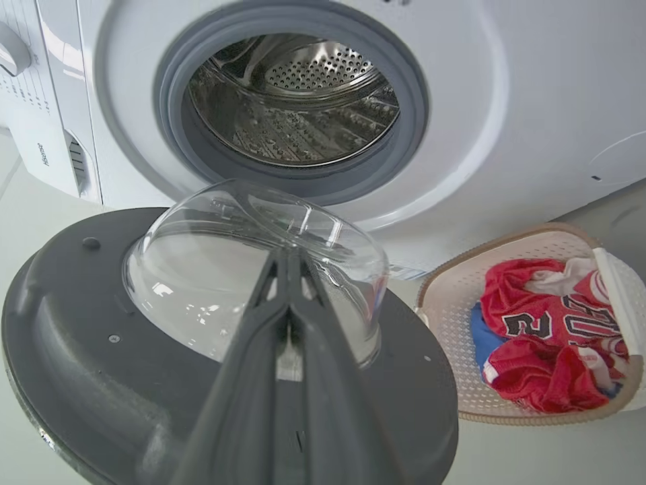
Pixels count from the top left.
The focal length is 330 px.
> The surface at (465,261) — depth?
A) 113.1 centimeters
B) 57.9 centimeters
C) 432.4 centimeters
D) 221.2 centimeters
B) 57.9 centimeters
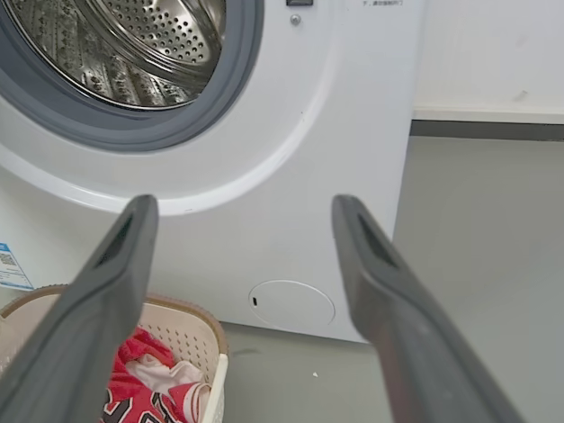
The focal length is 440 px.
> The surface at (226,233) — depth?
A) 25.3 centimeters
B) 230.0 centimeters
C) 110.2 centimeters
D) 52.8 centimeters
D) 52.8 centimeters
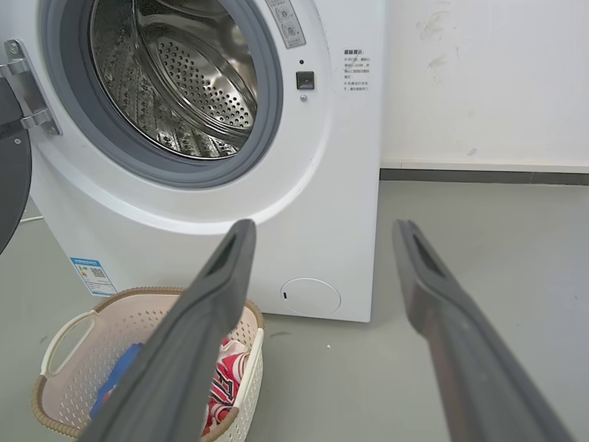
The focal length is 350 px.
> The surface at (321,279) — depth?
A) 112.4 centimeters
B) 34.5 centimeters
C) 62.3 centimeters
C) 62.3 centimeters
